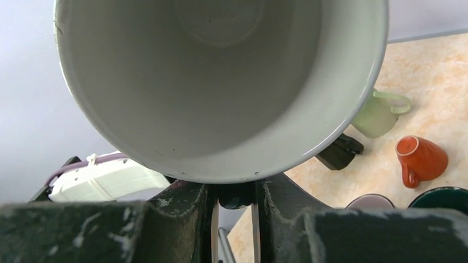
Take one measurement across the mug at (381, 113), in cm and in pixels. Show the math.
True span ≈ 10.5 cm
Endpoints: (367, 136), (395, 93)
Span in the image = √((395 - 367)² + (136 - 93)²) = 51 px
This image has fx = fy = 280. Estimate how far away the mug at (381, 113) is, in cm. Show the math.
Depth = focal length · true span / span in the image = 280 · 10.5 / 51 = 57.6 cm
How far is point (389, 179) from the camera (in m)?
0.491
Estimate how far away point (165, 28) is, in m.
0.118
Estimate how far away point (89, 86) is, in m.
0.079
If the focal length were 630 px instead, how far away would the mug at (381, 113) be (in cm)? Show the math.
Depth = focal length · true span / span in the image = 630 · 10.5 / 51 = 129.7 cm
